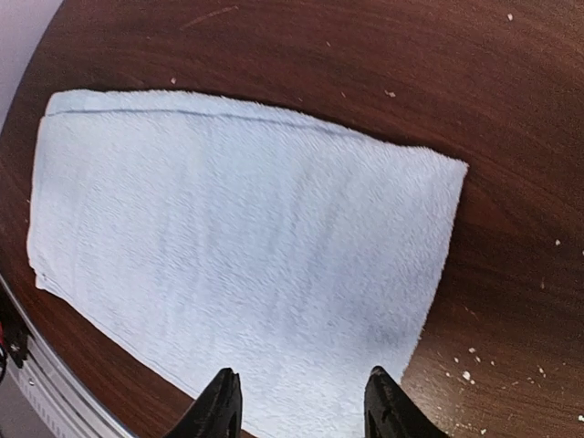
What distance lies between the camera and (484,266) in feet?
0.472

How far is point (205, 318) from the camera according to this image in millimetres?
171

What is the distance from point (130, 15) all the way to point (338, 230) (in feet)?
0.994

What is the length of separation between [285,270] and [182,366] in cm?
9.8

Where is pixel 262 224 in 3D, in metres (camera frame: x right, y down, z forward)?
(-0.019, 0.004, 0.172)

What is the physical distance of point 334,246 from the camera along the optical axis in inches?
6.22

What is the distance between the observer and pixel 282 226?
16.8cm

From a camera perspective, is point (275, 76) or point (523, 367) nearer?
point (523, 367)

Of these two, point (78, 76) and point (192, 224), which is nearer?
point (192, 224)

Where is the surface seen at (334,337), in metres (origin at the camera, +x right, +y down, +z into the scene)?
(0.019, 0.062, 0.151)

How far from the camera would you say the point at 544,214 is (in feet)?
0.445

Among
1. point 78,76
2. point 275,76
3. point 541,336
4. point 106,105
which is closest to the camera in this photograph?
point 541,336

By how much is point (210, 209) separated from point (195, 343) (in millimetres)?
83

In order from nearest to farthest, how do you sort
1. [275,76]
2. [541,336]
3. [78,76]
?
[541,336]
[275,76]
[78,76]

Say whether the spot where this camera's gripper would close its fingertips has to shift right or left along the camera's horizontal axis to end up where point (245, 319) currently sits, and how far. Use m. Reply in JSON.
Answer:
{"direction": "left", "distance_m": 0.030}

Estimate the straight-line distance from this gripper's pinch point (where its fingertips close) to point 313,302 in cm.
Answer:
6.6

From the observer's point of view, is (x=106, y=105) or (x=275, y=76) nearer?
(x=275, y=76)

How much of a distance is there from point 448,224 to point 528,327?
8.0cm

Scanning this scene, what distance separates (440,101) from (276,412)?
0.664 feet

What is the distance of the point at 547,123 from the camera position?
0.450ft

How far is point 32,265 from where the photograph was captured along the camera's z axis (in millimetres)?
241

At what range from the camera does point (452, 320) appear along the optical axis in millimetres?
146

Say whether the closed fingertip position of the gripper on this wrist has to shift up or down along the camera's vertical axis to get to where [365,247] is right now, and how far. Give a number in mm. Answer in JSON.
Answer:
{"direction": "up", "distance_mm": 39}

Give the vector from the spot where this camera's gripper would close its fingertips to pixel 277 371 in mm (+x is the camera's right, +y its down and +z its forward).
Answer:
(-12, 31, 64)

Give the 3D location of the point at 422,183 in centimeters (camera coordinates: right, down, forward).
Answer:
(6.3, -1.7, 14.5)

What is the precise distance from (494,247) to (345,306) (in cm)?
8.7

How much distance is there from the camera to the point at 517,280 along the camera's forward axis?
13.7 centimetres
